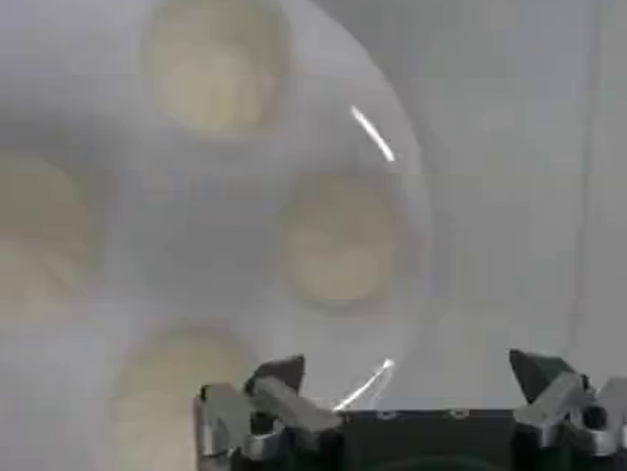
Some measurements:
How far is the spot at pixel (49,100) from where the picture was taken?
280 mm

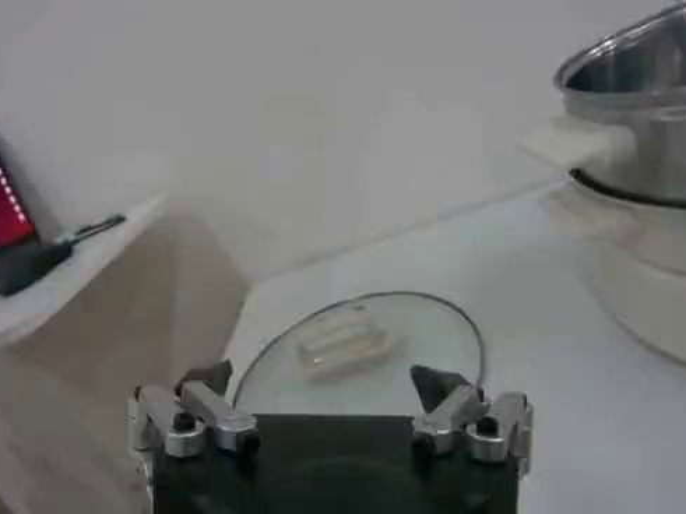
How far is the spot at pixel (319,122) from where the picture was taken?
711 mm

